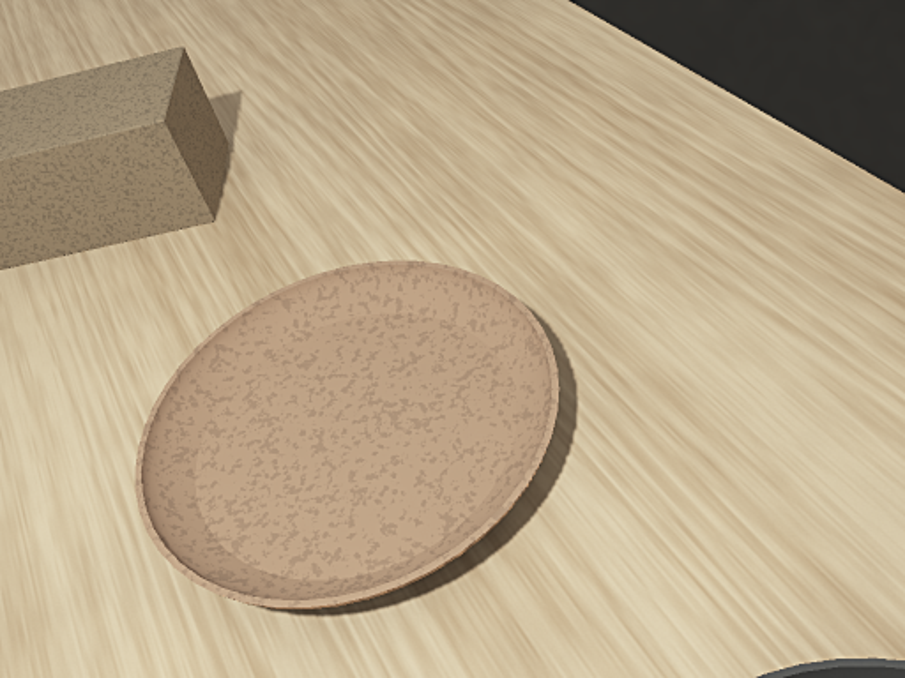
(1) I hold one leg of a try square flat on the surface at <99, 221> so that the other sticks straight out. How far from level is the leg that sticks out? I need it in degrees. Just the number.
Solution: 0
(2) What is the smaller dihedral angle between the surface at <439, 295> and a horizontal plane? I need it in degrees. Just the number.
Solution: 38
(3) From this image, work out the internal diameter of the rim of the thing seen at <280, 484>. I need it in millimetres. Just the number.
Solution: 162
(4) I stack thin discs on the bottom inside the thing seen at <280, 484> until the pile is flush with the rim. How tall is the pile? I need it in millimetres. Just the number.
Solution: 15
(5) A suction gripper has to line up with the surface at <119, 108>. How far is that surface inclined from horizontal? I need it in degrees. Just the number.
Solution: 0
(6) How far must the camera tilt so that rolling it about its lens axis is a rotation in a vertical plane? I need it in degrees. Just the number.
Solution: 44
